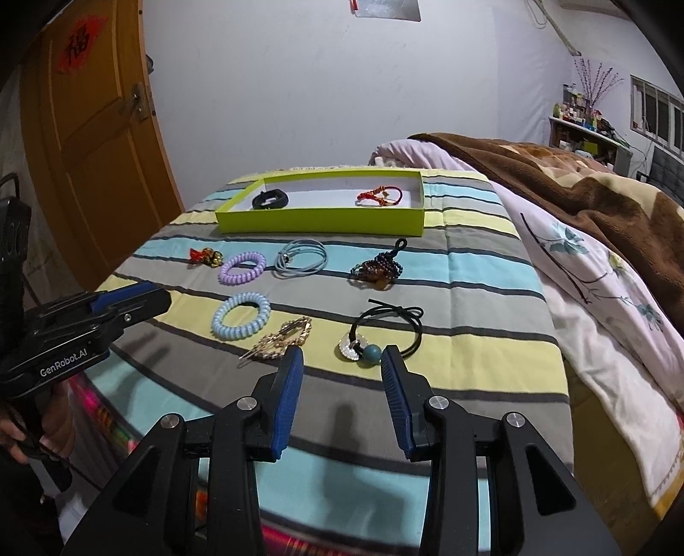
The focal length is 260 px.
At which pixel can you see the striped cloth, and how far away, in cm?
(470, 342), 16.9 cm

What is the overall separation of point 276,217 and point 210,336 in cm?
17.0

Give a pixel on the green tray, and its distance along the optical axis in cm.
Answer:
(321, 223), 30.1 cm

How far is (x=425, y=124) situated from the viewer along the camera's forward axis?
1.294 meters

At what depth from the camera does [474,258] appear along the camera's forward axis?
0.238m

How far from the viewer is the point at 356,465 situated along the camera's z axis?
11.9cm

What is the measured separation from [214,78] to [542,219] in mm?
1470

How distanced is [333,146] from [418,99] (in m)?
0.592

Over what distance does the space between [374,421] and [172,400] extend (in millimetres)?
147

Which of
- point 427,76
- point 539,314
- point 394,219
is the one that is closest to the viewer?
point 539,314

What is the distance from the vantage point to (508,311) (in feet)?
0.603

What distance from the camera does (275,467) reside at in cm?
12.0

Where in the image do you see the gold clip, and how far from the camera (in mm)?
(280,338), 196 mm

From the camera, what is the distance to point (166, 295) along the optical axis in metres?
0.158

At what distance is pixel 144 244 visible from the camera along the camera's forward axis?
15.00 inches

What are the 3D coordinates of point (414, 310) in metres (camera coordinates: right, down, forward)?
(0.060, 0.019, 0.203)

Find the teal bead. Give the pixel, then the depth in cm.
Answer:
[372,354], 16.7 cm

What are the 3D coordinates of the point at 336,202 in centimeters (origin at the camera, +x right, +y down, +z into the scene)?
(-0.5, -12.4, 37.3)

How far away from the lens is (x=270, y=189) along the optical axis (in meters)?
0.447

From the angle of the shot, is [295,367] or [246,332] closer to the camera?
[295,367]
